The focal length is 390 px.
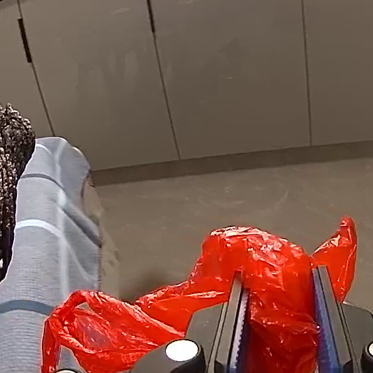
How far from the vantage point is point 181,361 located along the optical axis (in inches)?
2.97

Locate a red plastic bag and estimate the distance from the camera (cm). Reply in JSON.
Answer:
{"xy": [269, 304], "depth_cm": 10.0}

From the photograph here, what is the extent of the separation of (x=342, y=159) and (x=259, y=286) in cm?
118.4

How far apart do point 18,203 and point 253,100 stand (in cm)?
87.3

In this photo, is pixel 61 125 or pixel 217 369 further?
pixel 61 125

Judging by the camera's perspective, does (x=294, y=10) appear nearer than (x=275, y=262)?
No

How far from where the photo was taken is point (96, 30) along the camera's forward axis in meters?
1.066

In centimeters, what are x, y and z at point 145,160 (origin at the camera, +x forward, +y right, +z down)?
(128.5, -13.8, -8.5)

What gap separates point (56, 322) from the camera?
0.144 meters

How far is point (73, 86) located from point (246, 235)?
3.836ft

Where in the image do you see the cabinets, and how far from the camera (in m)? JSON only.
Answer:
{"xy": [225, 48], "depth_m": 1.042}

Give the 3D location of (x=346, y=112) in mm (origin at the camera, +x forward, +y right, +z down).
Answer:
(1085, 480, -228)

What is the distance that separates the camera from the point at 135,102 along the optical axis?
1.176 m

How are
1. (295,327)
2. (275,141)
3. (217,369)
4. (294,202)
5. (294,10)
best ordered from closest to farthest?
(217,369)
(295,327)
(294,10)
(294,202)
(275,141)

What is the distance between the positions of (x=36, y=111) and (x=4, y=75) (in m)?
0.174

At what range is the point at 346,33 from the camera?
0.954 m

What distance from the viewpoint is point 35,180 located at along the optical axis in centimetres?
41.3

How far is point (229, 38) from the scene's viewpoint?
1.023m

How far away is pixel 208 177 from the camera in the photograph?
128.2 centimetres
